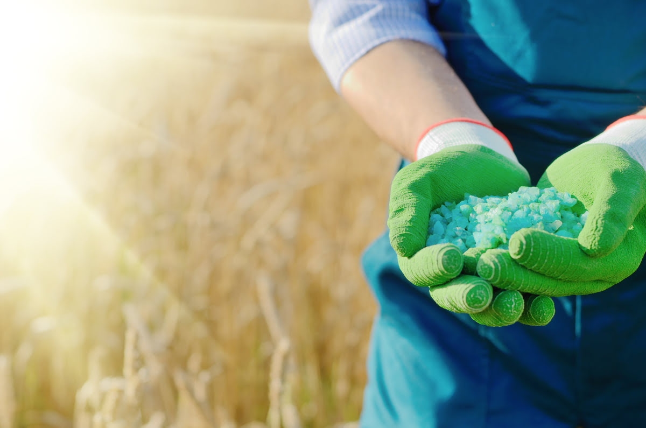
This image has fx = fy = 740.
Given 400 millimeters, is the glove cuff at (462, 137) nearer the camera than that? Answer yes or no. No
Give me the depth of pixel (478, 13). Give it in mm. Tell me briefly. The depth at pixel (478, 13) is 799 millimeters.
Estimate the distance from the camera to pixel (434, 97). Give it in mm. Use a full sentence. Seen from the camera, pixel (434, 97) lies at a depth of 760 millimeters.
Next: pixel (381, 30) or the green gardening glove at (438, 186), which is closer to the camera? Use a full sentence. Checking pixel (381, 30) against the green gardening glove at (438, 186), the one with less depth is the green gardening glove at (438, 186).
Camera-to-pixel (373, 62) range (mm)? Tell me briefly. The camera's distance to pixel (373, 62) comes out to 811 millimeters.
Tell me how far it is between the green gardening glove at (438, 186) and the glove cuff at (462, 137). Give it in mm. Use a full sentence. As the crow flies, the green gardening glove at (438, 186) to the glove cuff at (462, 137) is 78 millimeters.
